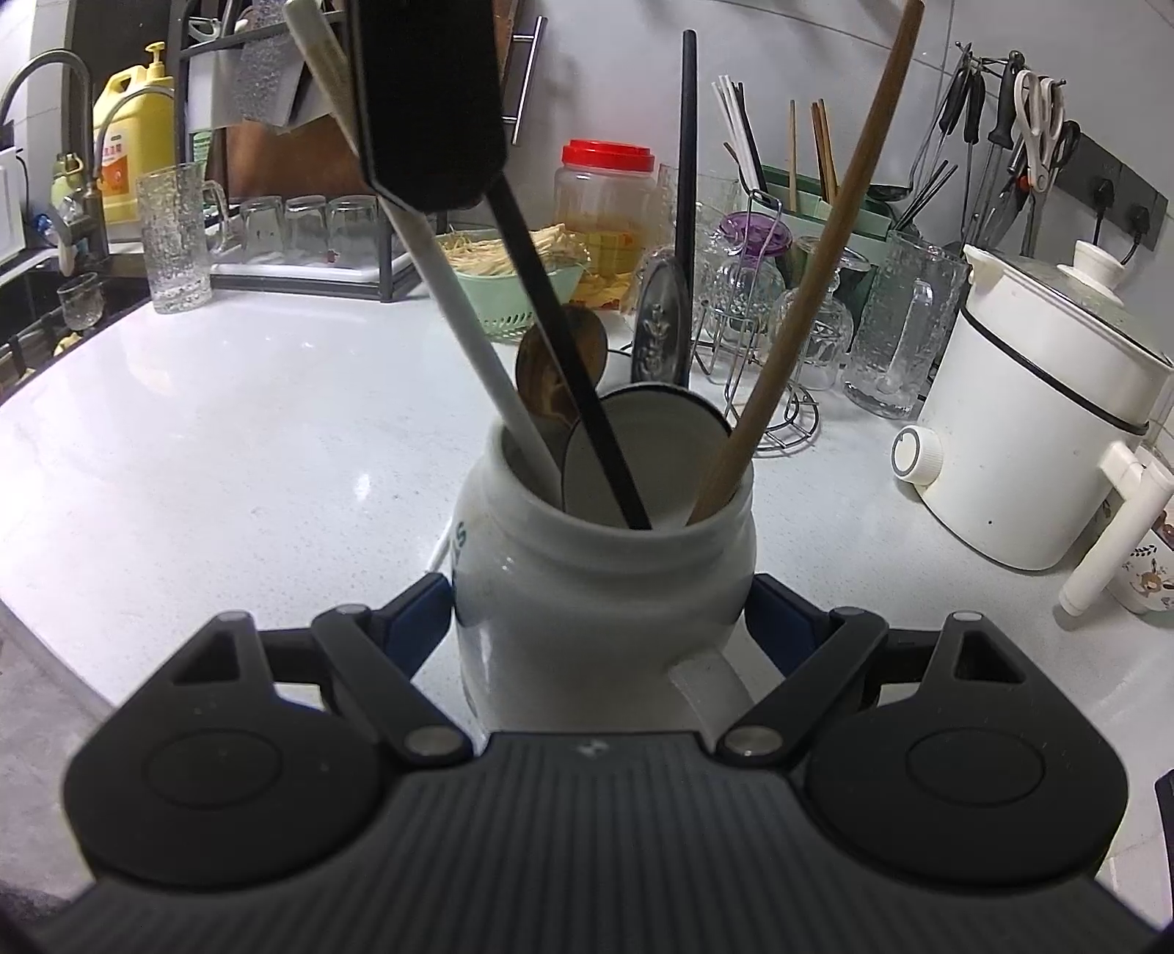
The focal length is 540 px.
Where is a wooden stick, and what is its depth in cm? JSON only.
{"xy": [723, 478], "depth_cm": 10.9}
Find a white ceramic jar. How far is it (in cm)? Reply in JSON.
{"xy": [585, 627], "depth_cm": 10.5}
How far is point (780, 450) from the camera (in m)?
0.37
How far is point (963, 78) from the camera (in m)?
0.35
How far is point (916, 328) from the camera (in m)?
0.36
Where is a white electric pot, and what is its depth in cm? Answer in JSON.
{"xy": [1045, 389], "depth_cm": 23.4}
